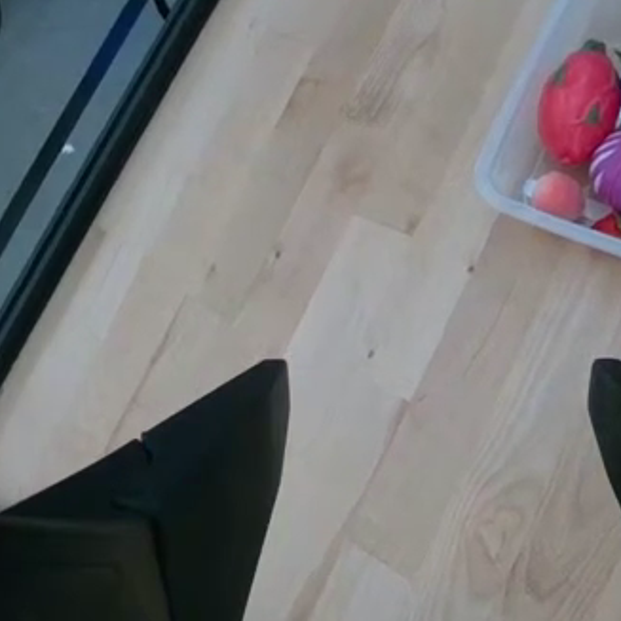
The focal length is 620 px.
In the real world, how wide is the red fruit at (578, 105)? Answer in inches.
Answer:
roughly 1.8 in
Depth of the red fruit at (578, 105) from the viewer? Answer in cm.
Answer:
roughly 35.1 cm
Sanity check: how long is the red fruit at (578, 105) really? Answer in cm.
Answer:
roughly 6.7 cm
